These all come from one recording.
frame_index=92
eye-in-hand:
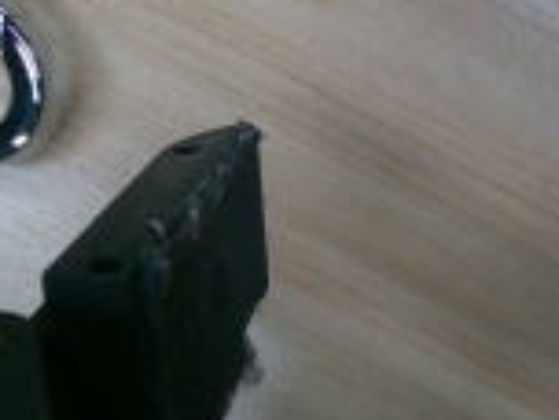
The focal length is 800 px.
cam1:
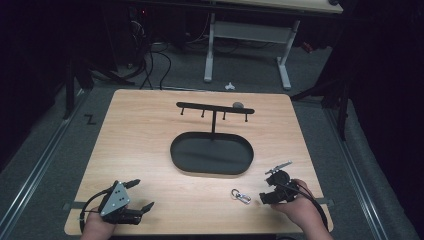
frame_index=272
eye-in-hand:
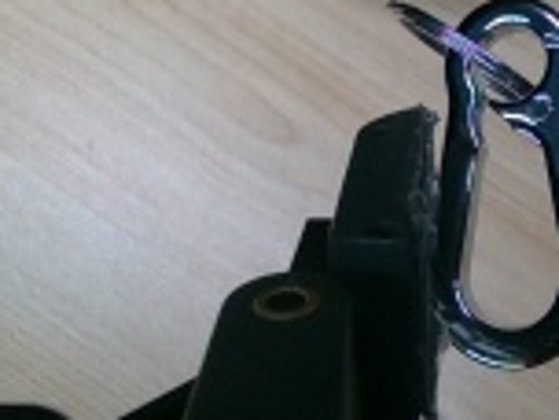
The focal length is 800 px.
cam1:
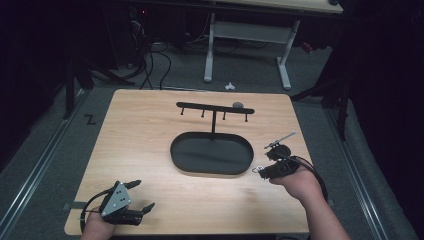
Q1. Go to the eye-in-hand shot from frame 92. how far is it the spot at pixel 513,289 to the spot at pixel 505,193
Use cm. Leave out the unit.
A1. 1.5

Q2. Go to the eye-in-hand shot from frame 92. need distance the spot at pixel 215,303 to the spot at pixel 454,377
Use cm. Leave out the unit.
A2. 5.3

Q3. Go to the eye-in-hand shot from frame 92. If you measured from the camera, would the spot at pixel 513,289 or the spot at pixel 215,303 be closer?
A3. spot at pixel 215,303

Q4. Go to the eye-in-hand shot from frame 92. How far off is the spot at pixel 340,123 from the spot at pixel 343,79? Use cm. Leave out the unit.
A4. 0.7

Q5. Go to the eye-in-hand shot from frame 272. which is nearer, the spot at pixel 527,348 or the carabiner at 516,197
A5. spot at pixel 527,348

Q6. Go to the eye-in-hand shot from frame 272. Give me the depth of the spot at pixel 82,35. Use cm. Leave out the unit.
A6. 22.4

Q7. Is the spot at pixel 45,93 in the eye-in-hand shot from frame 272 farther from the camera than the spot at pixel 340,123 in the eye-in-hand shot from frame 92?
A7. yes

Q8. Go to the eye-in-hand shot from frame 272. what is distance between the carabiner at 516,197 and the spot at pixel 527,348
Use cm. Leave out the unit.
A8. 10.3

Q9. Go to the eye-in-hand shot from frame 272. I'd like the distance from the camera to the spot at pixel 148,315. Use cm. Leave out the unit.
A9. 22.0

